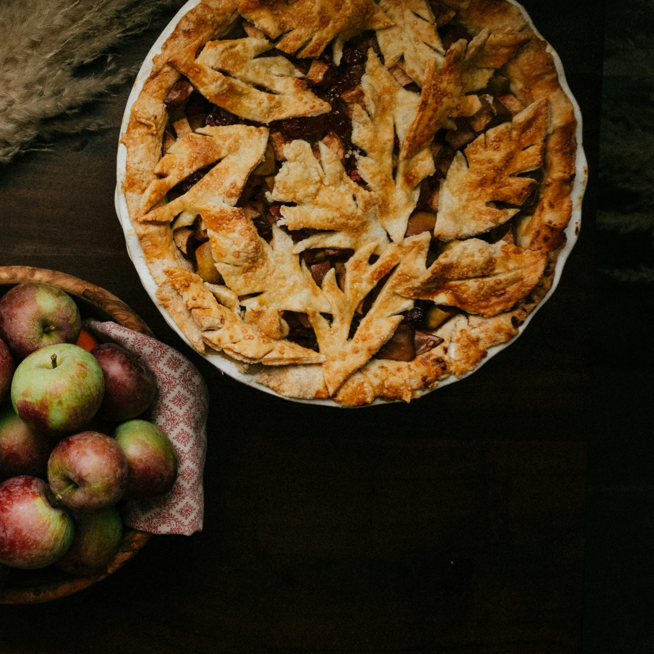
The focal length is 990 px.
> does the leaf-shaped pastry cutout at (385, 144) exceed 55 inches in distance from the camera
no
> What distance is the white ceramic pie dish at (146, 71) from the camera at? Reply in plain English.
Roughly 23.6 inches from the viewpoint.
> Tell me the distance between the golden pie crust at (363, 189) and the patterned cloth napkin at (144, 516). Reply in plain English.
I get 9.6 inches.
